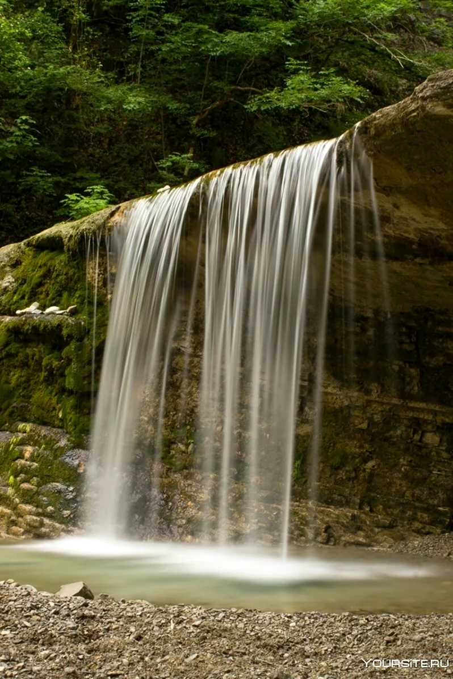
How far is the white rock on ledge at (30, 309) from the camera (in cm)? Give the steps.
Edges: (15, 314), (39, 305)
True size: about 31.6 cm
Size in pixels = sqrt((39 - 15)^2 + (314 - 305)^2) = 26 px
Focal length: about 680 px
Distance = focal length * true size / size in pixels = 680 * 31.6 / 26 = 826.5 cm
